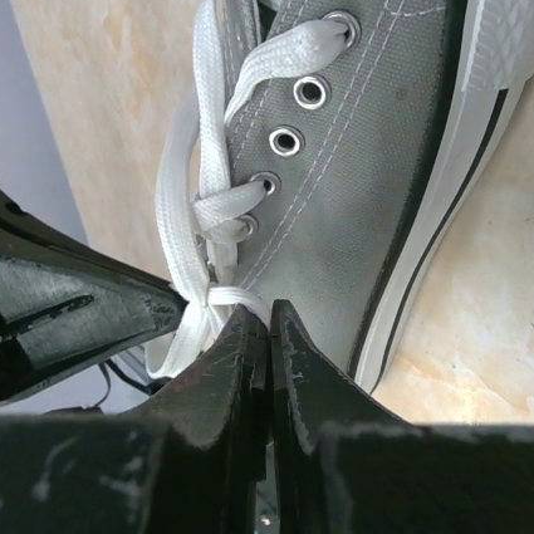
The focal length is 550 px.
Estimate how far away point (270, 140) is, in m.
0.138
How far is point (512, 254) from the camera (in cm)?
15.4
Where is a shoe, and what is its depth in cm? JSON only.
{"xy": [370, 30], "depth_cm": 11.9}
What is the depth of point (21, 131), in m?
0.672
